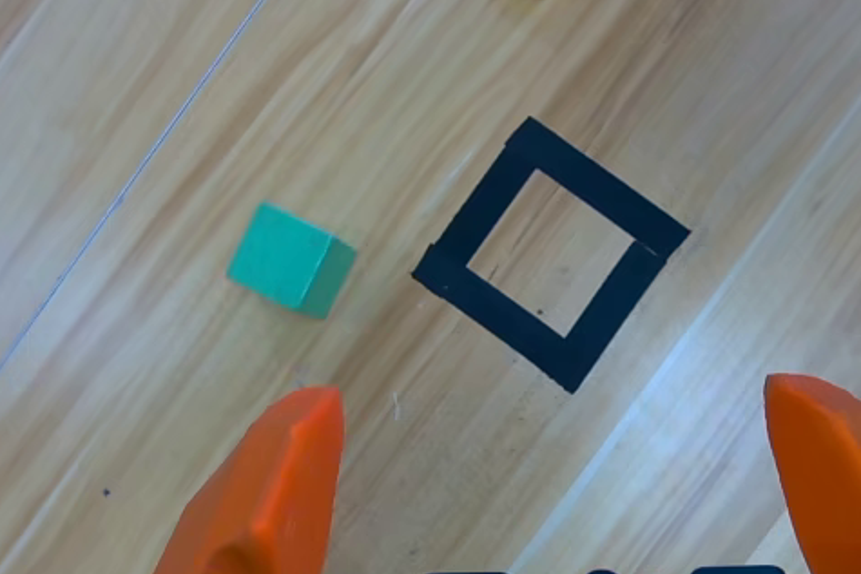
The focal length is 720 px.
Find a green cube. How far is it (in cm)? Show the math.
Pixel: (289, 261)
Edges: (243, 238), (339, 286)
Apparent size = sqrt((339 - 243)^2 + (286 - 238)^2) = 107 px
Physical size ≈ 5.0 cm
Depth = focal length * physical size / apparent size = 720 * 5.0 / 107 = 33.6 cm
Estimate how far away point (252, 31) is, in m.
0.378
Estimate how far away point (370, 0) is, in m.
0.374
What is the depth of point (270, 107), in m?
0.376
